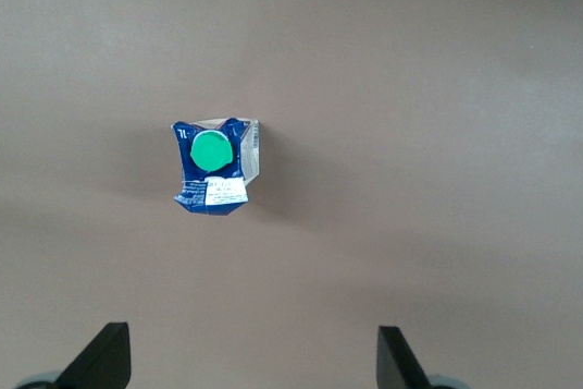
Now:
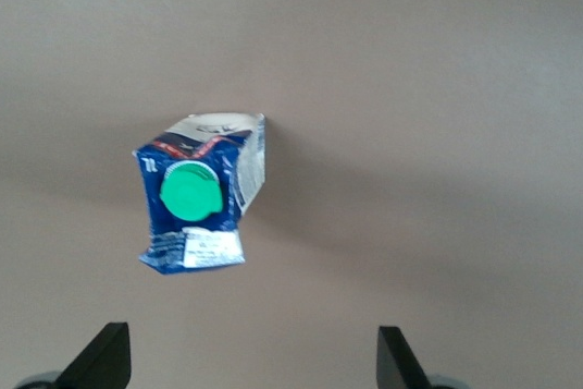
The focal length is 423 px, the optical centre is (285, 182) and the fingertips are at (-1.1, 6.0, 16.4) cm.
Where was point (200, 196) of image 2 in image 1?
[218, 152]
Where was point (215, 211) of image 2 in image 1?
[228, 162]
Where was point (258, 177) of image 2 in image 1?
[254, 166]
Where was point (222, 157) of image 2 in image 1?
[232, 128]
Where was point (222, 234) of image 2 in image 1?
[233, 180]
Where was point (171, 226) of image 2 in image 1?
[197, 176]
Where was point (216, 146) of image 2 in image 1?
[228, 121]
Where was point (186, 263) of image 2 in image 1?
[207, 202]
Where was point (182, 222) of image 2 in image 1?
[204, 173]
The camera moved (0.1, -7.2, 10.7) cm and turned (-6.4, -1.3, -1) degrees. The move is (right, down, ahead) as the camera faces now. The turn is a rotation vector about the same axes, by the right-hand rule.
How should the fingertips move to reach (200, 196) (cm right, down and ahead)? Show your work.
In image 1: (218, 152)
Lens distortion: small
With the camera's turn undone = (218, 152) rotated by (6.4, 1.3, 1) degrees = (228, 103)
Shift in y = 103 - 196 = -93 px
Pixels from centre = 103 - 182 = -79 px
Depth = (focal length * move down - pixels from centre * move ahead) / shift = (423 * (-7.2) - (-79) * 10.7) / (-93) = (-3045.6 - (-845.3)) / (-93) = -2200.3 / (-93) = 23.7 cm
Right of the camera = (x - centre x) * depth / focal length = (200 - 285) * 23.7 / 423 = -4.8 cm
Down from the camera = (y - centre y) * depth / focal length = (196 - 182) * 23.7 / 423 = 0.8 cm
Offset = (right, down, depth) - fingertips = (-4.8, 0.8, 23.7) - (-1.1, 6.0, 16.4) = (-3.7, -5.2, 7.3) cm
Between the fingers? no
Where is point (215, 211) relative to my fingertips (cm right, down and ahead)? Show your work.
In image 1: (228, 162)
Lens distortion: small
With the camera's turn undone = (228, 162) rotated by (6.4, 1.3, 1) degrees = (238, 113)
Shift in y = 113 - 211 = -98 px
Pixels from centre = 113 - 182 = -69 px
Depth = (focal length * move down - pixels from centre * move ahead) / shift = (423 * (-7.2) - (-69) * 10.7) / (-98) = (-3045.6 - (-738.3)) / (-98) = -2307.3 / (-98) = 23.5 cm
Right of the camera = (x - centre x) * depth / focal length = (215 - 285) * 23.5 / 423 = -3.9 cm
Down from the camera = (y - centre y) * depth / focal length = (211 - 182) * 23.5 / 423 = 1.6 cm
Offset = (right, down, depth) - fingertips = (-3.9, 1.6, 23.5) - (-1.1, 6.0, 16.4) = (-2.8, -4.4, 7.1) cm
Between the fingers? no
